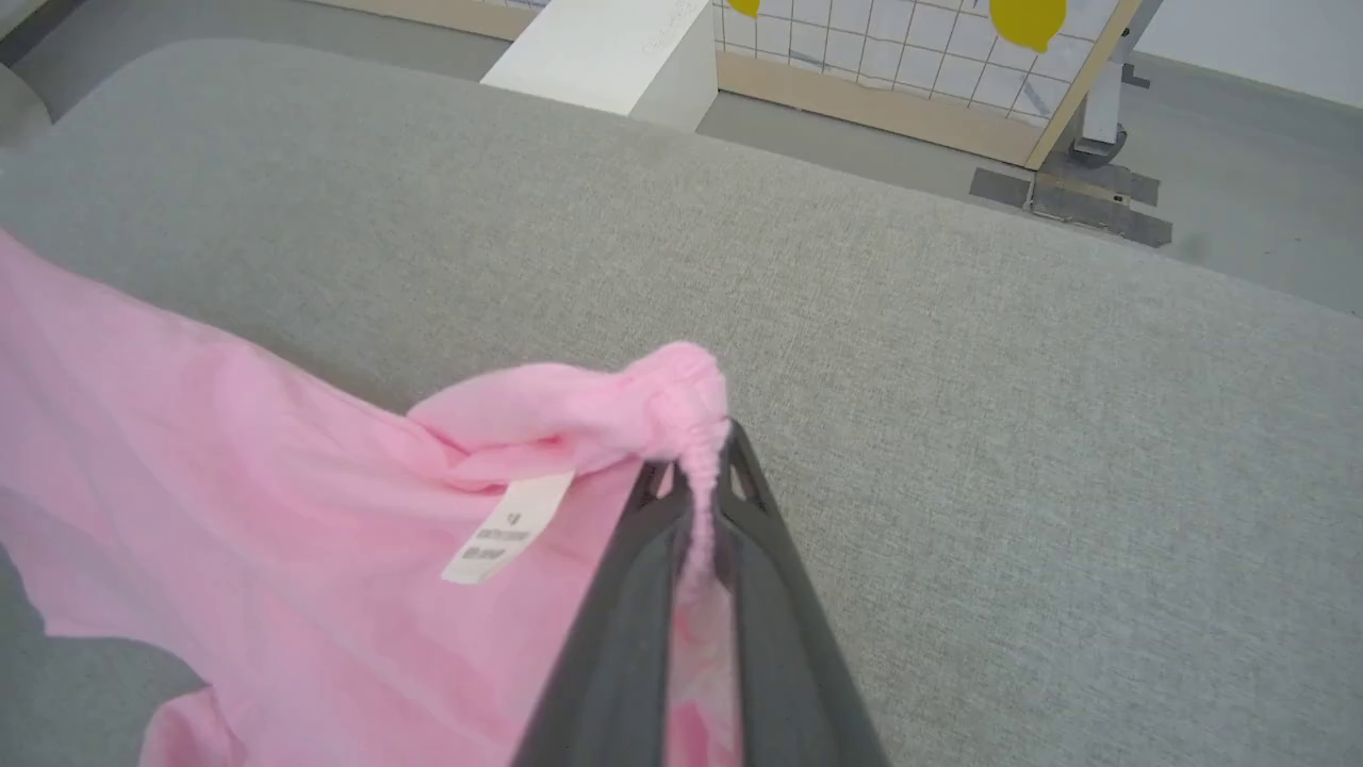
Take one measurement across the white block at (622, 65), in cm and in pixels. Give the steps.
Actual span ~ 30.2 cm
Edge pixels: (494, 65), (715, 65)
Apparent span = 715 - 494 = 221 px
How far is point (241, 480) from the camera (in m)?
0.186
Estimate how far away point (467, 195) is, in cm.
28.2
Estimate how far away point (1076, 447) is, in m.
0.202
